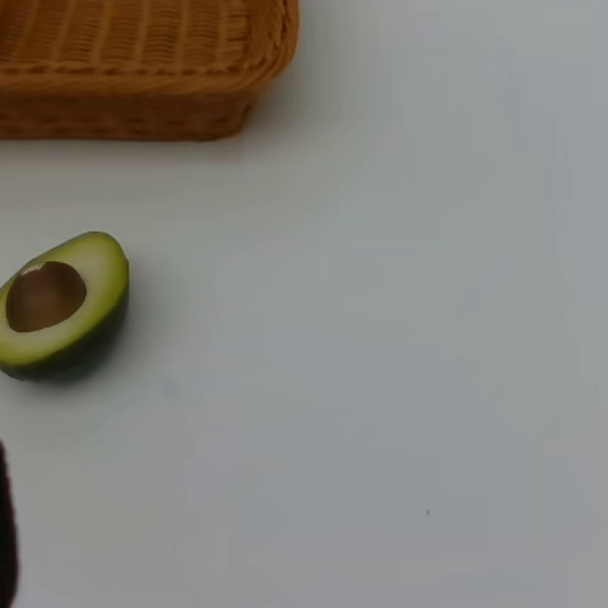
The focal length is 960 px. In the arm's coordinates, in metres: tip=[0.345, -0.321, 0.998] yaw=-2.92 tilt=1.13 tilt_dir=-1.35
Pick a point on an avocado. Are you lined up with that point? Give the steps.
Avocado: at (51, 303)
Where the gripper would land, going straight down: below the image
Offset right in the image ≈ -0.122 m
Offset up in the image ≈ 0.208 m
Image right, in the arm's axes = (cos(yaw), sin(yaw)) = (cos(-2.92), sin(-2.92)) = (-0.976, -0.220)
Image up, in the arm's axes = (-sin(yaw), cos(yaw)) = (0.220, -0.976)
Move = offset right * image right + offset up * image up = -0.122 * (-0.976, -0.220) + 0.208 * (0.220, -0.976) = (0.165, -0.176) m
New position = tip + move = (0.345, -0.321) + (0.165, -0.176) = (0.510, -0.497) m
Distance to move = sqrt(0.165^2 + (-0.176)^2) = 0.241 m
Lined up (within 0.02 m)? 0.241 >= 0.02, so no
